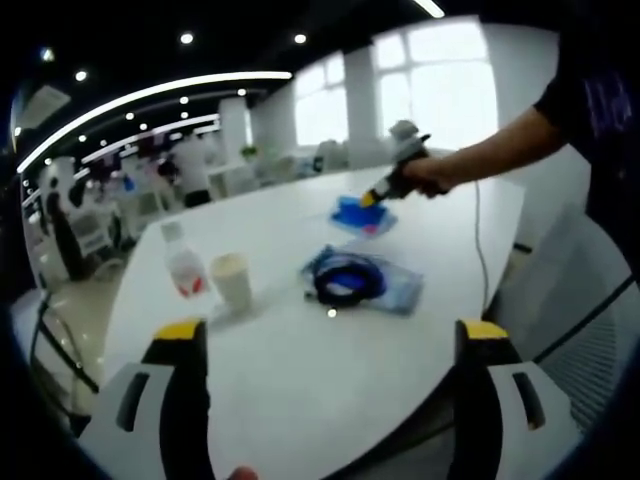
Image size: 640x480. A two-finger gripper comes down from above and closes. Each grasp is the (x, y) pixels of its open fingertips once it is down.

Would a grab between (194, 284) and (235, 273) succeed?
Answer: No

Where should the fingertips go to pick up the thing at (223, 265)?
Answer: [[210, 286], [255, 271]]

